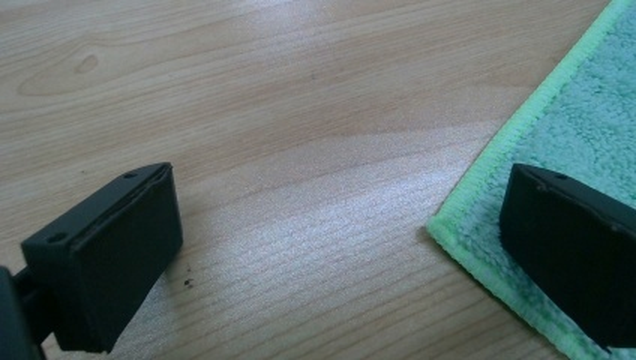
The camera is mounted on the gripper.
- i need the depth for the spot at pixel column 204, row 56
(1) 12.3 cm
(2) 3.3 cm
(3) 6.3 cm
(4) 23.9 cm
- 1
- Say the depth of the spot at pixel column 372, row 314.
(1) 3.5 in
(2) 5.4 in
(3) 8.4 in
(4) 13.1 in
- 1
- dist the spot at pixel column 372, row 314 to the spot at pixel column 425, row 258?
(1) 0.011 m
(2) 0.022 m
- 2
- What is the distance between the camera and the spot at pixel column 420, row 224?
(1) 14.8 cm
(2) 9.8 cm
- 2
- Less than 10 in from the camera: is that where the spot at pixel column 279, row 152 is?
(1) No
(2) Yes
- 2
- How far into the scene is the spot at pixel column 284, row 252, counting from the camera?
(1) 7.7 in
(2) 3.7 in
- 2
